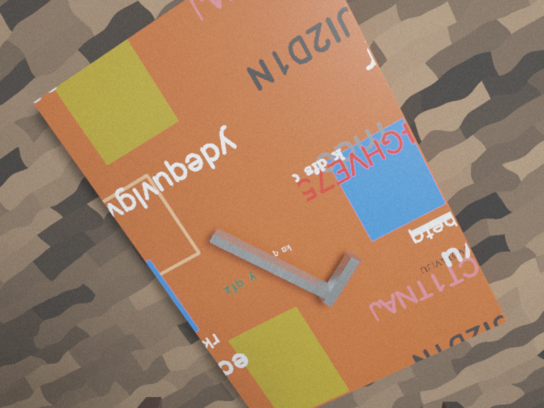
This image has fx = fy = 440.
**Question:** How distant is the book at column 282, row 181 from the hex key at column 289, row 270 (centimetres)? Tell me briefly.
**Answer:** 4.6 cm

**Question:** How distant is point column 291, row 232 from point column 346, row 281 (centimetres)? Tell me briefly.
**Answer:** 3.8 cm

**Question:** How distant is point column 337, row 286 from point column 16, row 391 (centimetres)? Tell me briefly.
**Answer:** 21.8 cm

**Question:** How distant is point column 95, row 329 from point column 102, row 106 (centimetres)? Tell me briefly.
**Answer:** 13.6 cm

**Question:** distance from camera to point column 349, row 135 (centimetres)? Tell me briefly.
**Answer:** Maybe 21.4 cm.

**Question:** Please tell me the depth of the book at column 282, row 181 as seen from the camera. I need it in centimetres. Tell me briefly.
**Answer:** 22.1 cm.

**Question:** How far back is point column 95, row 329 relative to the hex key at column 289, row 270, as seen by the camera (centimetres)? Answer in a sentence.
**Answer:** Depth difference is 4.1 cm.

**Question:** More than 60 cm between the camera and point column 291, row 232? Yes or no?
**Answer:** no

